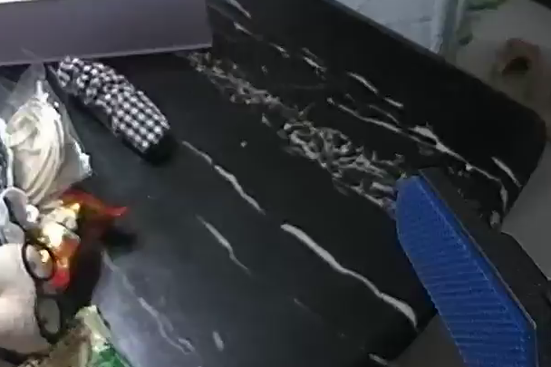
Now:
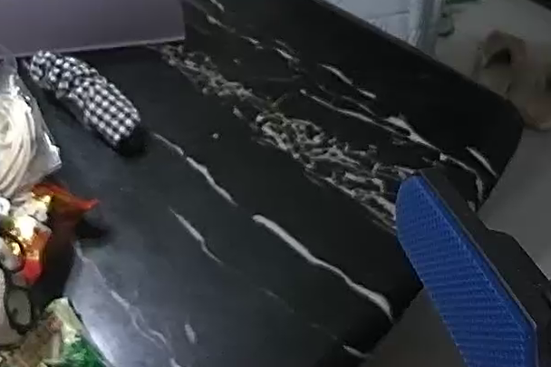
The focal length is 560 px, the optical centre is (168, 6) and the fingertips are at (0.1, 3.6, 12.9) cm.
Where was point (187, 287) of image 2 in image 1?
[215, 295]
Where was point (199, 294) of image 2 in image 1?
[227, 303]
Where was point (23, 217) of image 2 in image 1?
[51, 225]
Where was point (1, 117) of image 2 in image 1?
[29, 123]
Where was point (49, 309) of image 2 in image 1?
[77, 317]
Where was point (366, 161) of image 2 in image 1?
[393, 171]
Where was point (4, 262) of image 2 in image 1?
[34, 270]
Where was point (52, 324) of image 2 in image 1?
[80, 332]
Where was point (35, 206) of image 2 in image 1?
[64, 213]
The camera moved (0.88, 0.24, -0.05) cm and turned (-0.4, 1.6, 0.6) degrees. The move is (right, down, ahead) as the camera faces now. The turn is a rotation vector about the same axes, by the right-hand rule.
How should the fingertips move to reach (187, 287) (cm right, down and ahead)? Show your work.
In image 1: (215, 295)
Lens distortion: too large to triangulate
Depth ~ 26.0 cm
Right of the camera ~ 1.0 cm
Down from the camera ~ 14.4 cm
From the fingertips = (right, down, depth) - fingertips = (1.0, 14.4, 26.0) - (0.1, 3.6, 12.9) = (0.9, 10.8, 13.1) cm
Would the fingertips close on that exact spot? no
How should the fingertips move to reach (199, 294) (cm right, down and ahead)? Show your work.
In image 1: (227, 303)
Lens distortion: too large to triangulate
Depth ~ 25.5 cm
Right of the camera ~ 1.6 cm
Down from the camera ~ 14.5 cm
From the fingertips = (right, down, depth) - fingertips = (1.6, 14.5, 25.5) - (0.1, 3.6, 12.9) = (1.5, 10.9, 12.6) cm
Would the fingertips close on that exact spot? no
